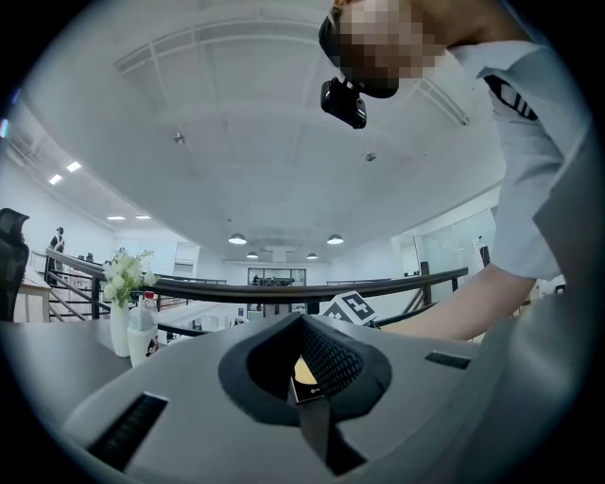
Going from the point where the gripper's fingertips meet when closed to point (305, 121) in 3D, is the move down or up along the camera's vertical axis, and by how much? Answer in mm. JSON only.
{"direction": "up", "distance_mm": 2110}

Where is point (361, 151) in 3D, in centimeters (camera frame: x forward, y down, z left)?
(260.4, -191.0, -125.4)

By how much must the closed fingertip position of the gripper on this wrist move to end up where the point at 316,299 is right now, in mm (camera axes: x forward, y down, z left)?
(525, 215, -56)

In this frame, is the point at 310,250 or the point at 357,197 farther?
the point at 310,250

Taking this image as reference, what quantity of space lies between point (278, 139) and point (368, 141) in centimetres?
177.0

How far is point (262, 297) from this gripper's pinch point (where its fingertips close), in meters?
0.542

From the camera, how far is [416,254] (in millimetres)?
4102

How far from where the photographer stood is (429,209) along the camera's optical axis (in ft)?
7.776

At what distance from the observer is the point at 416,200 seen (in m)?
2.653

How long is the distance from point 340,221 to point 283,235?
2679 millimetres

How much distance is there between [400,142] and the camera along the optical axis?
2203mm

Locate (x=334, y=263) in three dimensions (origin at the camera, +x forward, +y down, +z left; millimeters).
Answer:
(6631, 1030, -1510)

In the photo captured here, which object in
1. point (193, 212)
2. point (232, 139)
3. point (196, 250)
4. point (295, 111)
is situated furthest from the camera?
point (196, 250)

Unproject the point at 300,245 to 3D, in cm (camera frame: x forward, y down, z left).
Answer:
(682.1, 17.6, 10.7)

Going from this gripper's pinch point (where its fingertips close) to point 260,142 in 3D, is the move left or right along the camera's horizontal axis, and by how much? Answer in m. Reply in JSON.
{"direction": "left", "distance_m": 0.832}

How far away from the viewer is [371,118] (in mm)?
1865

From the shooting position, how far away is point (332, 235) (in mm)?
4355

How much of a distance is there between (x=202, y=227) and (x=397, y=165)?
584.6 centimetres

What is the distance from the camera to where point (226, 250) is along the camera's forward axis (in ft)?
19.940

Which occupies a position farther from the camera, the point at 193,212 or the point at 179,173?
the point at 193,212

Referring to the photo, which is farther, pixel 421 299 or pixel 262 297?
pixel 421 299

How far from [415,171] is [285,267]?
230.03 inches

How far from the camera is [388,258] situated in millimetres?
3928

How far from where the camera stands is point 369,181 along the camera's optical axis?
3474 mm

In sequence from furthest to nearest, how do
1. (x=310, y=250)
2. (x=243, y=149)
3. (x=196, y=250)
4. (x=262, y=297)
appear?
(x=310, y=250) → (x=196, y=250) → (x=243, y=149) → (x=262, y=297)

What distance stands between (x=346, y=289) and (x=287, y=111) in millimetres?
2672

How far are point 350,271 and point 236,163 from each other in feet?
17.859
